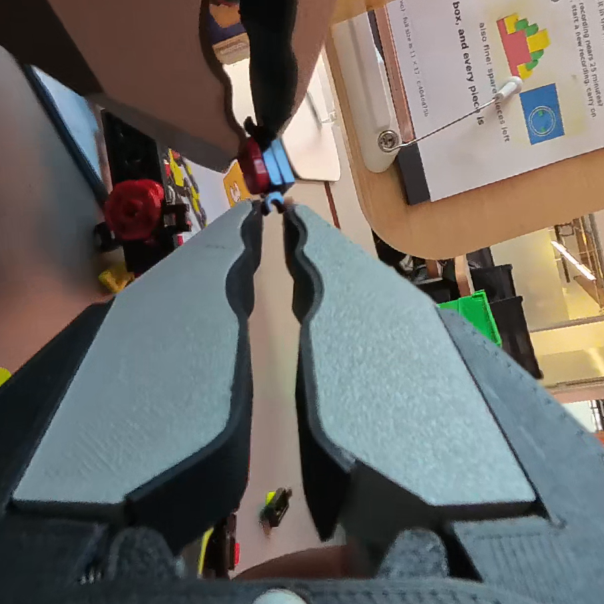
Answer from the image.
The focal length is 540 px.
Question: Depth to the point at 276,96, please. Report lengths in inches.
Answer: I'd estimate 4.8 inches.

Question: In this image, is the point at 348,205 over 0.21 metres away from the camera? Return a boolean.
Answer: True

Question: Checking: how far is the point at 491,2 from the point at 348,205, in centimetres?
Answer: roughly 23.8 centimetres

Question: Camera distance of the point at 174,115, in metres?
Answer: 0.100 metres or so.

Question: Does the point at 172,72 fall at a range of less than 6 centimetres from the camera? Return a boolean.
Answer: False

